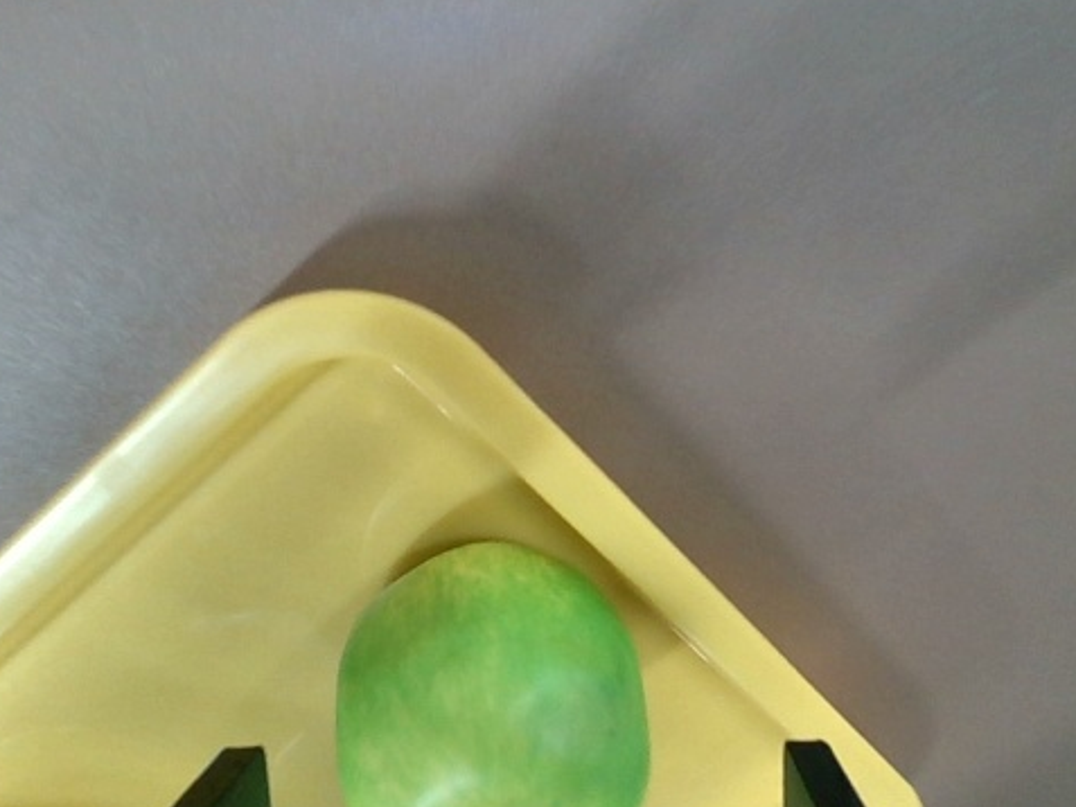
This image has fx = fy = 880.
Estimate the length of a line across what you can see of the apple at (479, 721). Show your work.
Physical span ≈ 7.2 cm
Opposite edges: (337, 721), (648, 721)
Apparent span = 648 - 337 = 311 px
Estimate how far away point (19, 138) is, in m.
0.18
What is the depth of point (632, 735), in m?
0.20
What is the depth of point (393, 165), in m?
0.19
